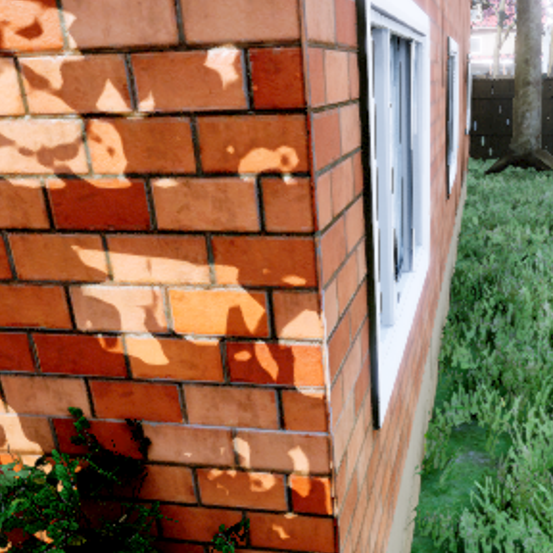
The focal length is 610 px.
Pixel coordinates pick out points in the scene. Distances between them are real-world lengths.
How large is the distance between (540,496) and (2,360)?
3150 mm

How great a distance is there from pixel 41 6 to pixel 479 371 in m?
4.35

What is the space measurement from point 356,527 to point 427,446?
2.52 metres

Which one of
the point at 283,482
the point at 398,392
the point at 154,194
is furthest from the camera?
the point at 398,392

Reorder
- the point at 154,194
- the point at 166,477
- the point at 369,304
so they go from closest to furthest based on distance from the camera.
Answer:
the point at 154,194 < the point at 166,477 < the point at 369,304

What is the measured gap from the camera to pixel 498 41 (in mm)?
39956

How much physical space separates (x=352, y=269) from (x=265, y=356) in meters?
0.36

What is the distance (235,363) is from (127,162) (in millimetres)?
512

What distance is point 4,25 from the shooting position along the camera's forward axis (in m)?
1.41

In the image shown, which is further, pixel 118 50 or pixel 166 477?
pixel 166 477

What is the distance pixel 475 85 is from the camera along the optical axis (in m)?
17.5

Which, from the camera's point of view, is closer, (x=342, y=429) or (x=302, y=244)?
(x=302, y=244)

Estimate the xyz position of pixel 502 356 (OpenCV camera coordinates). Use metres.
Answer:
(2.00, 0.71, 5.14)

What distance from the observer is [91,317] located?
5.21 feet

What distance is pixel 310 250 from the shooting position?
1350 mm

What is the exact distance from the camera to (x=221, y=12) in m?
1.26

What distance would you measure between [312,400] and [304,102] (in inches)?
26.7

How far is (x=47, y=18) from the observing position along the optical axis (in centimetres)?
138

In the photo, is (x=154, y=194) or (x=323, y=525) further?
(x=323, y=525)

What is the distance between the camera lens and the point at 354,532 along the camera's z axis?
69.1 inches

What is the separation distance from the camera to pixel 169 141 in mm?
1376

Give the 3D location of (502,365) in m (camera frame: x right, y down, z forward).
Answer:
(2.00, 0.79, 5.12)

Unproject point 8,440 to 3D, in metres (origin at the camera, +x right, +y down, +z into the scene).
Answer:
(-0.71, 0.45, 1.80)
